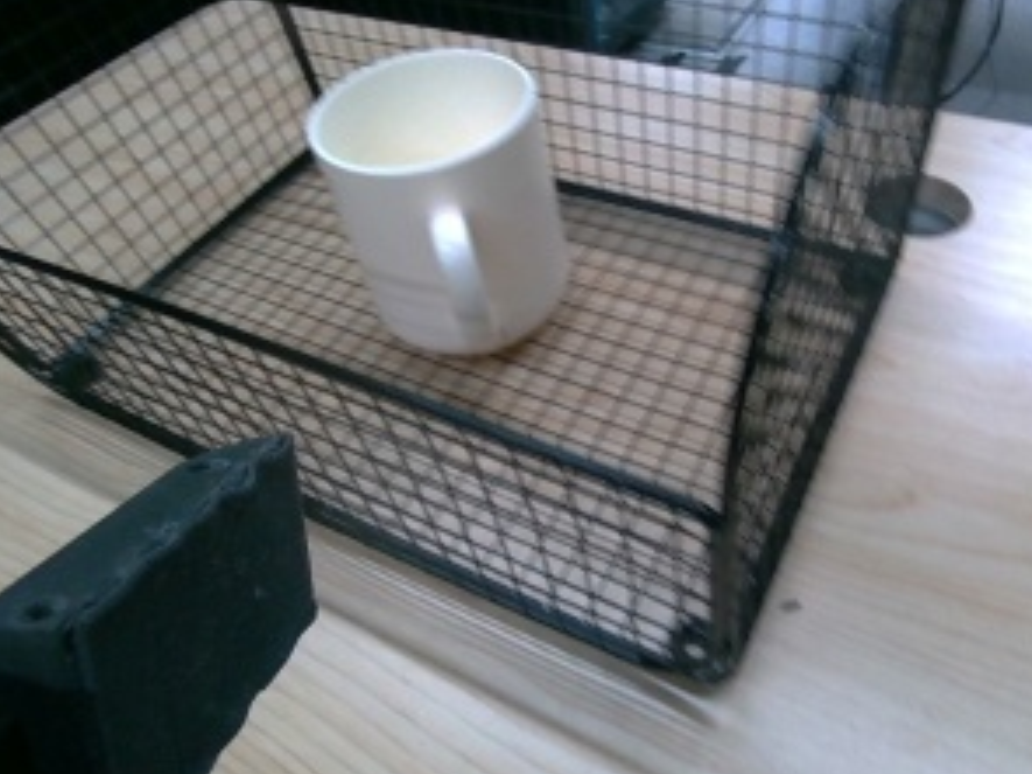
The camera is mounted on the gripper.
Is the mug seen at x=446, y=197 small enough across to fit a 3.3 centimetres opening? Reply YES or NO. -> NO
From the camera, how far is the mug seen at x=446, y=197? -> 24.9 centimetres
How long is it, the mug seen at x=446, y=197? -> 11.9 centimetres
